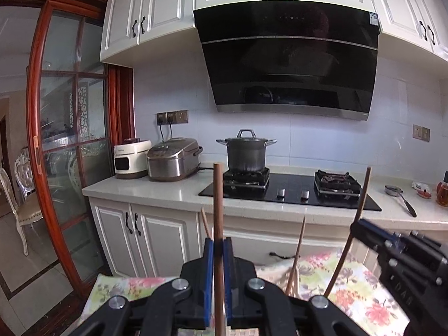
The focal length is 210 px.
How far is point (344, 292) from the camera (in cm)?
42.2
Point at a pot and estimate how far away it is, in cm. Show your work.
Location: (246, 153)
Edge pixels: (216, 139), (265, 159)
Size in the image = √((265 − 216)² + (159 − 139)²) = 53 px
Actual size ≈ 25.4 cm
Depth = focal length × actual size ÷ size in the image = 210 × 25.4 ÷ 53 = 100.6 cm
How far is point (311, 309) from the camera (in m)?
0.058
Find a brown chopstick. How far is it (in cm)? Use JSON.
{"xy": [295, 259], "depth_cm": 34.0}
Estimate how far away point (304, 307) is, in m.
0.063
